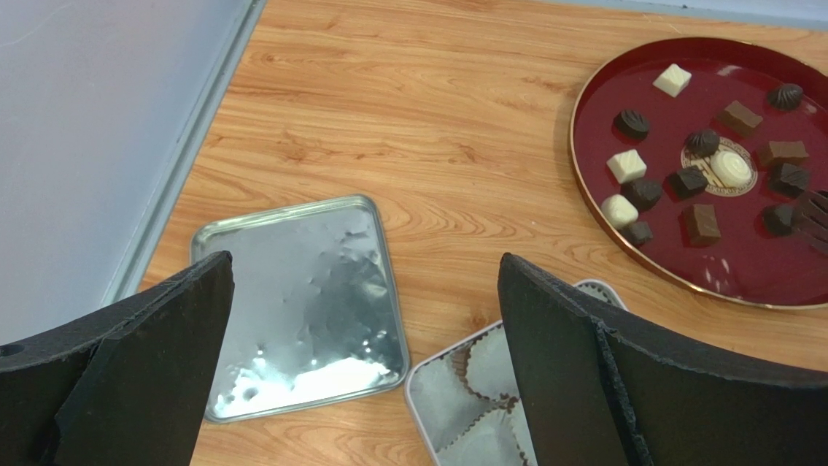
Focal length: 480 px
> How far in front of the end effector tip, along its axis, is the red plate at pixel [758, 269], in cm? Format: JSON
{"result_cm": 14.9}
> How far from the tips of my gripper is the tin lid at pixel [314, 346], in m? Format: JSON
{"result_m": 0.293}
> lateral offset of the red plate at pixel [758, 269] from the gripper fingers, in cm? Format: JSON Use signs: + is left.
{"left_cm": -35.1}
